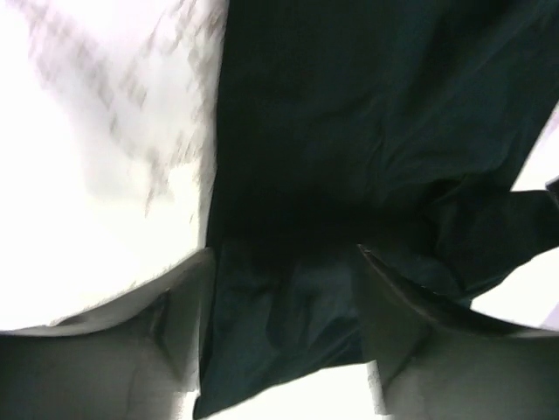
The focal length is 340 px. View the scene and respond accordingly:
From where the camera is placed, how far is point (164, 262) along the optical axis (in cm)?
17.5

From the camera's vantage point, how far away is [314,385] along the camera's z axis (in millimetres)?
325

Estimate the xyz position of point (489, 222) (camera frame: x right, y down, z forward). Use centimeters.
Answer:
(13.8, 0.8, 22.8)

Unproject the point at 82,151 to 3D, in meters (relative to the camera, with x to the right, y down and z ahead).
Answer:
(-0.078, -0.023, 0.132)

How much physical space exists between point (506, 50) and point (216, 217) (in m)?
0.20

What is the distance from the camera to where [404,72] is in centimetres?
17.8

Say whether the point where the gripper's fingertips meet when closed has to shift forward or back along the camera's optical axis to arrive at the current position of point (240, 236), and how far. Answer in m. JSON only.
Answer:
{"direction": "forward", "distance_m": 0.029}

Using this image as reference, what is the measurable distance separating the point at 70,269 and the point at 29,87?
79 mm

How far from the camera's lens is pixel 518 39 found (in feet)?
0.67

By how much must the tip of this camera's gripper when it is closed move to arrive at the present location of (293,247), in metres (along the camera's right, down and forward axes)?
(0.006, 0.001, 0.037)

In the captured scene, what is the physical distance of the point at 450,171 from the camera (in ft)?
0.72

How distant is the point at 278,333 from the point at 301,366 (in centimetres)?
6.3

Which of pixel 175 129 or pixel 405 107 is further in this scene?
pixel 405 107

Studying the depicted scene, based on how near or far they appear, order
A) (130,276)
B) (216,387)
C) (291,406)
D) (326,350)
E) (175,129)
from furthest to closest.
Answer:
(291,406) → (326,350) → (216,387) → (130,276) → (175,129)

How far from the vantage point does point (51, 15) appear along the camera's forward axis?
10.8cm

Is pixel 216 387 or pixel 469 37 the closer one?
pixel 469 37

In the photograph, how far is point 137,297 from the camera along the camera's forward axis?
89 mm

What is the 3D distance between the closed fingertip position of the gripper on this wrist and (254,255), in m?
0.03

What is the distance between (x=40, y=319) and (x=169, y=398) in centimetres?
10.7

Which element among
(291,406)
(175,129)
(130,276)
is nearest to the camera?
(175,129)

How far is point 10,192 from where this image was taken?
12.7 centimetres

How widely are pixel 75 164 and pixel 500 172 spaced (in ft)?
0.90

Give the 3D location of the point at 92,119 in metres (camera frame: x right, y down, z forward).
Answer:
(-0.072, -0.035, 0.128)

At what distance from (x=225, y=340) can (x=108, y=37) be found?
0.515 feet

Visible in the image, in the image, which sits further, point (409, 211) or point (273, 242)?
point (409, 211)

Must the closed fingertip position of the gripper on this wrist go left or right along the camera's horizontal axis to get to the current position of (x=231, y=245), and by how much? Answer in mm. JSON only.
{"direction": "left", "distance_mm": 25}

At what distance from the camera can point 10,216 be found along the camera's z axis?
13.1 cm
